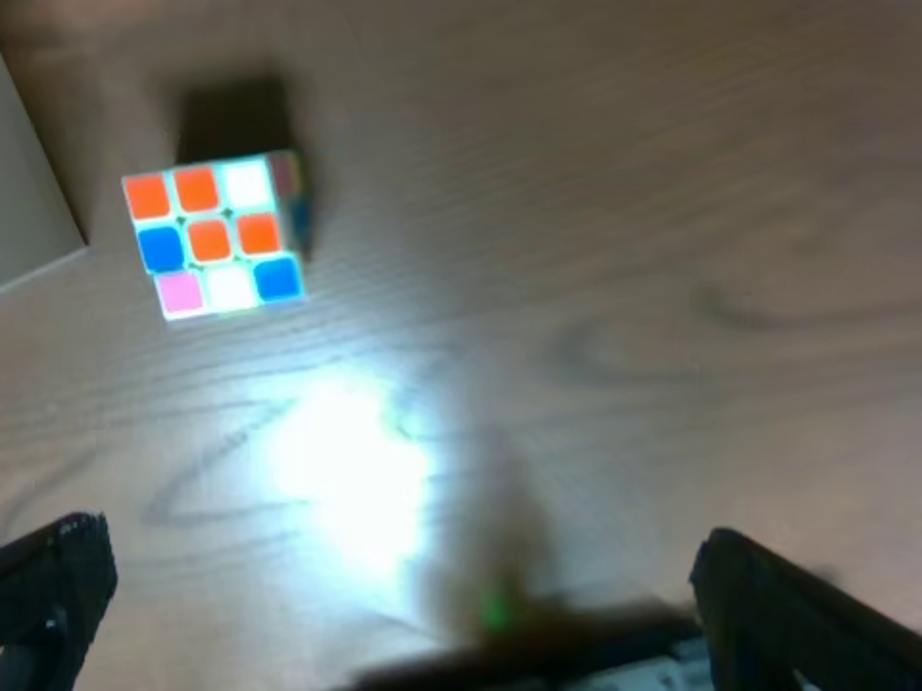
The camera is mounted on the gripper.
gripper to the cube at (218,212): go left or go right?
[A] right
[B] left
[B]
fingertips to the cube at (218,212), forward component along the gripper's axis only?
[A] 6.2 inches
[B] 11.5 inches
[A]
